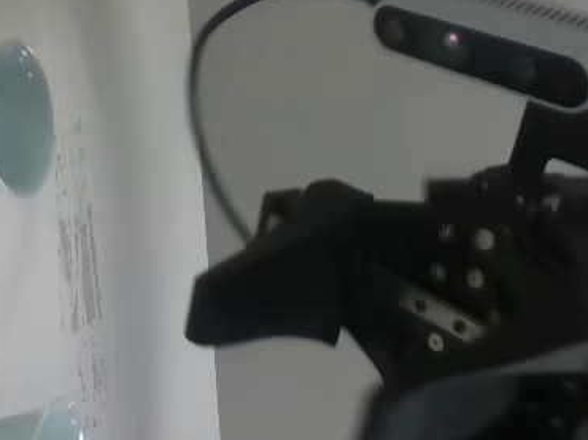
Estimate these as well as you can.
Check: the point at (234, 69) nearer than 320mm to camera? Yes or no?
no
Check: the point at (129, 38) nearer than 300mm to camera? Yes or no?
no
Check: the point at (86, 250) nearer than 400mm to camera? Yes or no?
no
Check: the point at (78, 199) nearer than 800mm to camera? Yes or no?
yes
